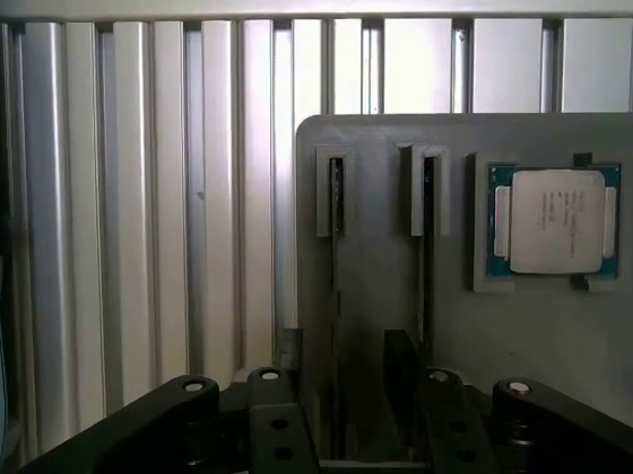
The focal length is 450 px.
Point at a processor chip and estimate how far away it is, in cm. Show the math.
Position in the image: (556, 203)
Edges: (557, 169), (557, 273)
Size in pixels = 273 − 169 = 104 px
True size ≈ 4.2 cm
Depth = focal length × true size ÷ size in pixels = 450 × 4.2 ÷ 104 = 18.2 cm
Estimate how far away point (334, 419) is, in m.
0.194
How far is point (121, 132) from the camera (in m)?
0.203
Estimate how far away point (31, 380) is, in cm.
20.9
